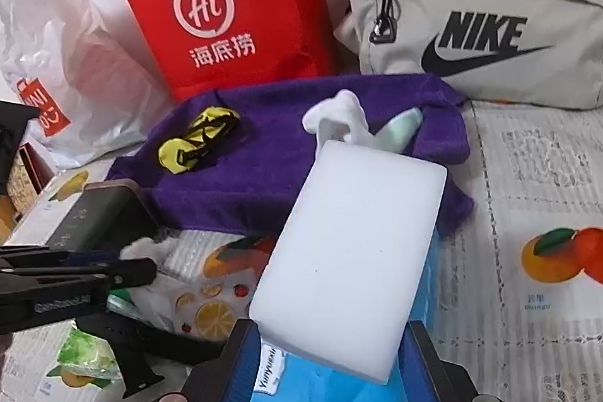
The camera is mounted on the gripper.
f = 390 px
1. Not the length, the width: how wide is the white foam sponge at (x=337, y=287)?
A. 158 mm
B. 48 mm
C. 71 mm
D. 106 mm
B. 48 mm
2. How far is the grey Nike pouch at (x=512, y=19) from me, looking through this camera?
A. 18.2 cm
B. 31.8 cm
B. 31.8 cm
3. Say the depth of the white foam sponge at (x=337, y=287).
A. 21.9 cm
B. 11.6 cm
B. 11.6 cm
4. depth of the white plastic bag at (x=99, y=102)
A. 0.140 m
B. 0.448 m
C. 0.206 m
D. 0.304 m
B. 0.448 m
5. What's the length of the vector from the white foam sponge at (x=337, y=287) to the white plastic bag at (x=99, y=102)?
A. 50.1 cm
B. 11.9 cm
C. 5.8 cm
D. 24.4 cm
A. 50.1 cm
